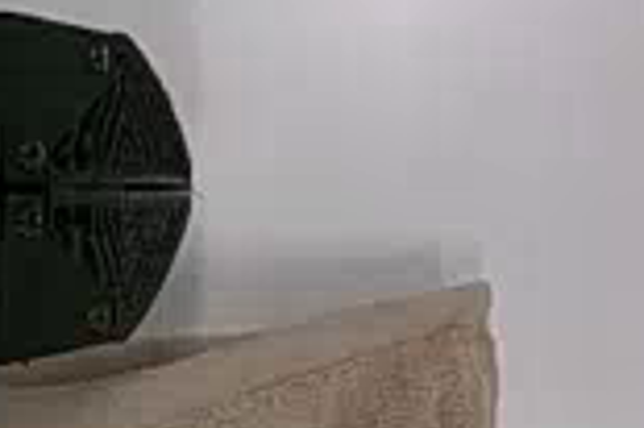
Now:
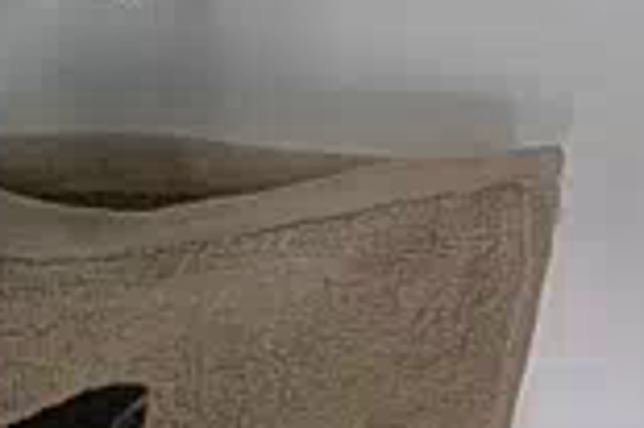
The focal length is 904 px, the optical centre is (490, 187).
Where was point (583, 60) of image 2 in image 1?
[483, 68]
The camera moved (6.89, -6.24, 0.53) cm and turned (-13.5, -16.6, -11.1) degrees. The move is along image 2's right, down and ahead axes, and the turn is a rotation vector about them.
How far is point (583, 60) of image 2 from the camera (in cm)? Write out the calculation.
Same point in image 1: (483, 68)
Lens distortion: small
Without the rotation = (483, 68) rotated by (13.5, 16.6, 11.1) degrees = (808, -143)
Parallax in x = 808 − 583 = 225 px
Pixels from centre = 808 − 490 = 318 px
Depth = (focal length × move right − pixels from centre × move ahead) / parallax = (904 × 6.89 − 318 × 0.53) / 225 = (6228.56 − 168.54) / 225 = 6060.02 / 225 = 26.9 cm
